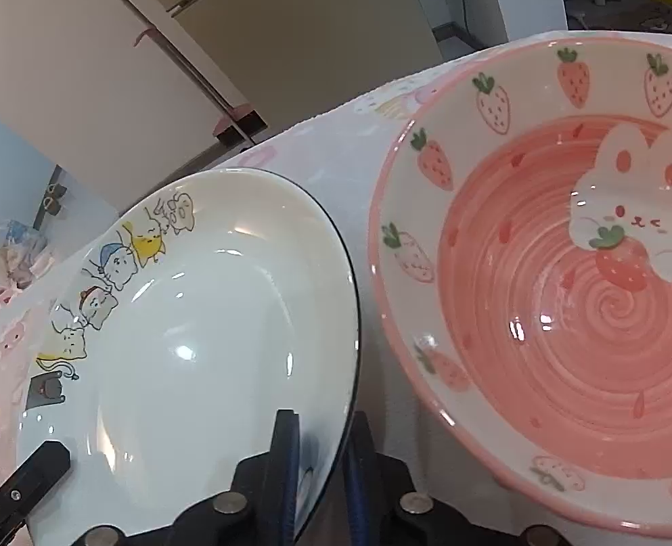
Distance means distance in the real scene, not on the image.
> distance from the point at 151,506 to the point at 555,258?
Roughly 0.182m in a straight line.
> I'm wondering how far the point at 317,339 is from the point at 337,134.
Around 0.116m.
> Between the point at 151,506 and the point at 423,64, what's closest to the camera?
Closer: the point at 151,506
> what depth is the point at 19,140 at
Its depth is about 2.462m.
